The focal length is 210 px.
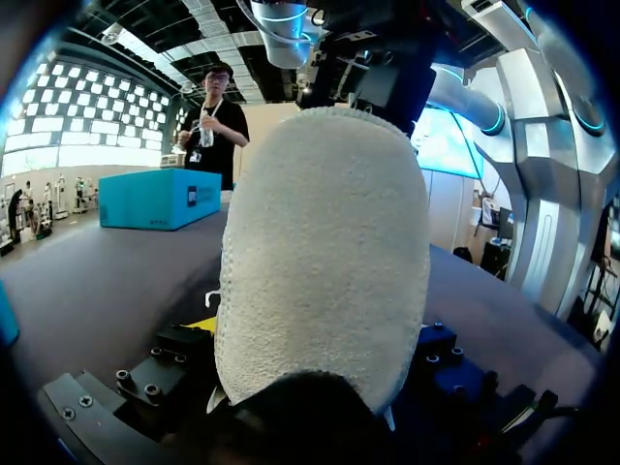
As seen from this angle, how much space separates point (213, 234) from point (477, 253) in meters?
3.014

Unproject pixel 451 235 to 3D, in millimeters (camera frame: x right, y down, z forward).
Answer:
(1955, -19, 2302)

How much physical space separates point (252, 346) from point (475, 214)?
3307 mm

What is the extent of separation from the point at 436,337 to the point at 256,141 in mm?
2524

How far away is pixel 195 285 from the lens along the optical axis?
0.193 meters

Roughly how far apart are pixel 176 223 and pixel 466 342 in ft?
1.756

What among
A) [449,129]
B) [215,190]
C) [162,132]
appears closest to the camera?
[215,190]

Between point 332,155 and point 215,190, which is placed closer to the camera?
point 332,155

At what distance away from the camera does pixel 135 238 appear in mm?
307

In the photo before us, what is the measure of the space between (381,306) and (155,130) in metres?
6.923

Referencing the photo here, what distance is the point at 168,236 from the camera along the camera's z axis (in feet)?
1.138

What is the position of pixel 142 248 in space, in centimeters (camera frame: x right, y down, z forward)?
(-28.6, 1.9, 26.9)

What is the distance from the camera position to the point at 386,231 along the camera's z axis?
5.2 cm

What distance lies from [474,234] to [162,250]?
3177 millimetres

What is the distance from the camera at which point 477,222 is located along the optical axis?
87.06 inches

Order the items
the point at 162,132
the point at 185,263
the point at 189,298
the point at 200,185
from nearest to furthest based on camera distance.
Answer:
the point at 189,298
the point at 185,263
the point at 200,185
the point at 162,132

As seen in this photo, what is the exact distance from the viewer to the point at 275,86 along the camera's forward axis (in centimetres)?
477.5

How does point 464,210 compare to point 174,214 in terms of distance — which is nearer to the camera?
point 174,214

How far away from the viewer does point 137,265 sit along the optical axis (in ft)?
0.677

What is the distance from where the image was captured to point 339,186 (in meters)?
0.052

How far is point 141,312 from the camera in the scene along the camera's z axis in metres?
0.127

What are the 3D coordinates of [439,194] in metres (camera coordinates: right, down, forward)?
(1.681, -0.554, 2.209)

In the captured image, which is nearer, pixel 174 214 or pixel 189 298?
pixel 189 298
